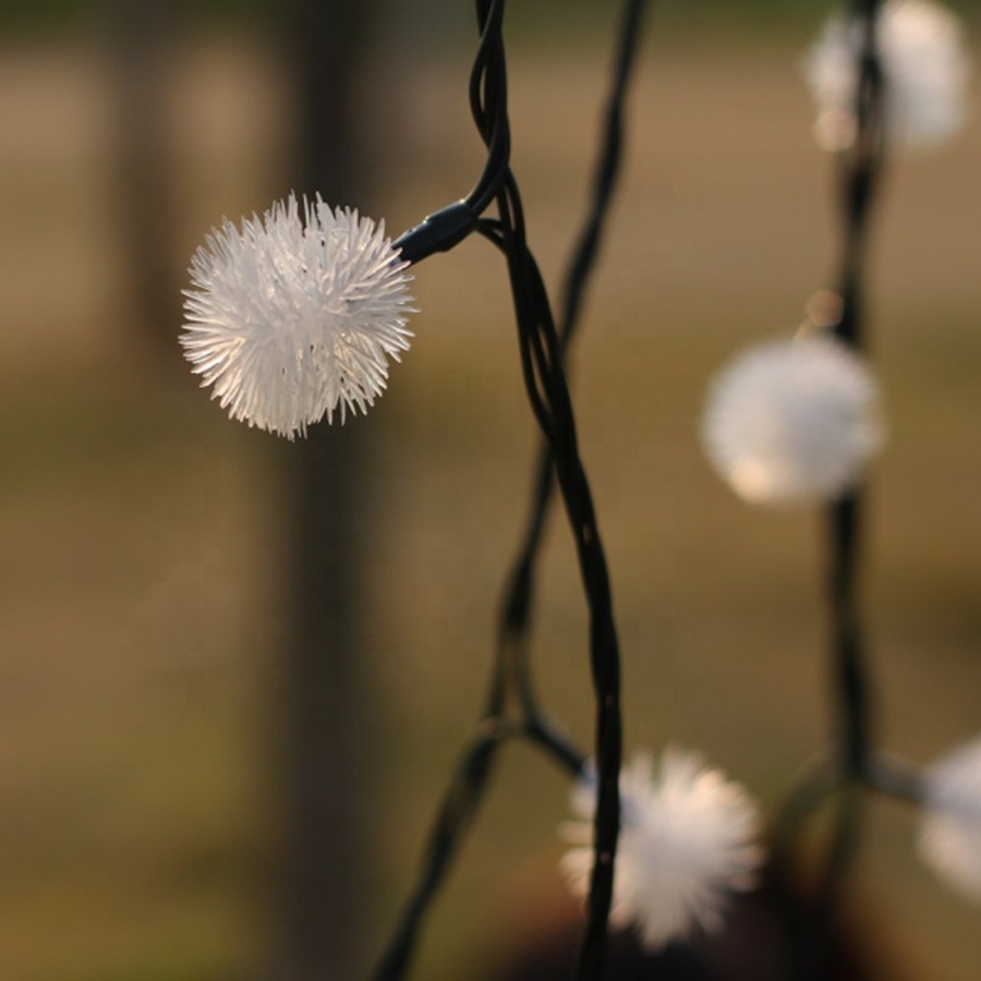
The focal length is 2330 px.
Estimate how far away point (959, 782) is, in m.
0.43
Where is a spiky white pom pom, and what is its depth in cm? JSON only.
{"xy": [295, 314], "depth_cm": 28.4}
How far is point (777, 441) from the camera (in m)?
0.42
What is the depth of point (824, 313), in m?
0.44
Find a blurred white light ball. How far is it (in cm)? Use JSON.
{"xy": [794, 421], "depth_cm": 41.4}
